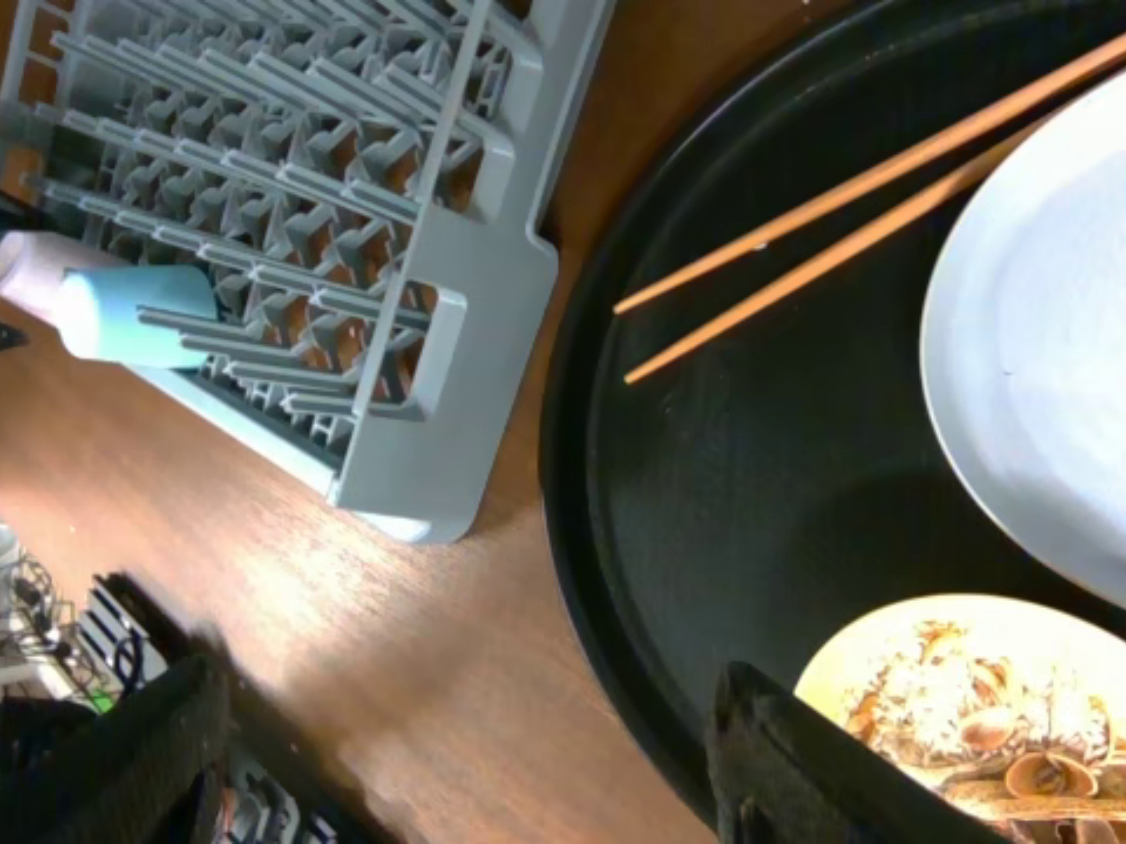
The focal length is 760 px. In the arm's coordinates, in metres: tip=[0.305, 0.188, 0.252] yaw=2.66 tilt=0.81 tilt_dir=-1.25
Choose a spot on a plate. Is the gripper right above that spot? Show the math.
Plate: at (1070, 317)
Going straight down, the gripper lands at: (855, 562)
Offset right in the picture: about 0.073 m
Offset up in the picture: about 0.089 m
Picture right, in the arm's axes = (cos(yaw), sin(yaw)) = (cos(2.66), sin(2.66)) = (-0.886, 0.463)
Picture up, in the arm's axes = (-sin(yaw), cos(yaw)) = (-0.463, -0.886)
Move = offset right * picture right + offset up * picture up = 0.073 * (-0.886, 0.463) + 0.089 * (-0.463, -0.886) = (-0.106, -0.045) m
New position = tip + move = (0.305, 0.188) + (-0.106, -0.045) = (0.199, 0.143) m
Distance to move = sqrt((-0.106)^2 + (-0.045)^2) = 0.115 m
Lined up (within 0.02 m)? 0.115 >= 0.02, so no
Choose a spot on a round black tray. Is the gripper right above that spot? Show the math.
Round black tray: at (763, 512)
Going straight down, the gripper lands at: (855, 562)
Offset right in the picture: about -0.035 m
Offset up in the picture: about 0.019 m
Picture right, in the arm's axes = (cos(yaw), sin(yaw)) = (cos(2.66), sin(2.66)) = (-0.886, 0.463)
Picture up, in the arm's axes = (-sin(yaw), cos(yaw)) = (-0.463, -0.886)
Move = offset right * picture right + offset up * picture up = -0.035 * (-0.886, 0.463) + 0.019 * (-0.463, -0.886) = (0.022, -0.033) m
New position = tip + move = (0.305, 0.188) + (0.022, -0.033) = (0.327, 0.155) m
Distance to move = sqrt(0.022^2 + (-0.033)^2) = 0.040 m
Lined up (within 0.02 m)? 0.040 >= 0.02, so no
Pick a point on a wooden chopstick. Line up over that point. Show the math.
Wooden chopstick: at (920, 160)
Going straight down, the gripper lands at: (855, 562)
Offset right in the picture: about 0.031 m
Offset up in the picture: about 0.156 m
Picture right, in the arm's axes = (cos(yaw), sin(yaw)) = (cos(2.66), sin(2.66)) = (-0.886, 0.463)
Picture up, in the arm's axes = (-sin(yaw), cos(yaw)) = (-0.463, -0.886)
Move = offset right * picture right + offset up * picture up = 0.031 * (-0.886, 0.463) + 0.156 * (-0.463, -0.886) = (-0.100, -0.124) m
New position = tip + move = (0.305, 0.188) + (-0.100, -0.124) = (0.205, 0.064) m
Distance to move = sqrt((-0.100)^2 + (-0.124)^2) = 0.159 m
Already lined up (within 0.02 m)? 0.159 >= 0.02, so no
